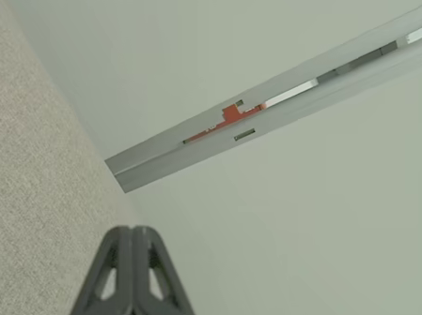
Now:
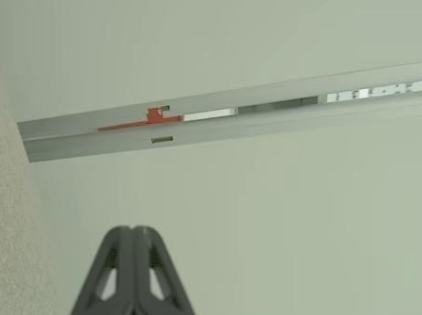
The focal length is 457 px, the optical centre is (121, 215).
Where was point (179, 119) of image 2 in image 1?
[260, 108]
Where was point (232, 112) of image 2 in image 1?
[312, 84]
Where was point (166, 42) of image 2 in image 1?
[222, 41]
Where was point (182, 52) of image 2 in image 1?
[241, 45]
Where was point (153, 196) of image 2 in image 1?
[252, 192]
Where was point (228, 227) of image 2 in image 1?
[341, 202]
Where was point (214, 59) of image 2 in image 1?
[275, 40]
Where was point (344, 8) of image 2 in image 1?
out of view
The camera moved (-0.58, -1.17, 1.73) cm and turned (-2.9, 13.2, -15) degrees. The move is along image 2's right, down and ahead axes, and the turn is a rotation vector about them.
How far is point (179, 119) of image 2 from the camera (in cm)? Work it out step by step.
Match in image 1: (260, 108)
Lens distortion: small
Without the rotation = (260, 108) rotated by (2.9, -13.2, 15) degrees = (177, 114)
Disparity in y = 114 - 119 = -5 px, too small to triangulate
Estimated depth ≈ 75.7 cm
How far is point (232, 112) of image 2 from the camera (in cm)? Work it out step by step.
Match in image 1: (312, 84)
Lens distortion: small
Without the rotation = (312, 84) rotated by (2.9, -13.2, 15) degrees = (228, 107)
Disparity in y = 107 - 112 = -5 px, too small to triangulate
Estimated depth ≈ 74.6 cm
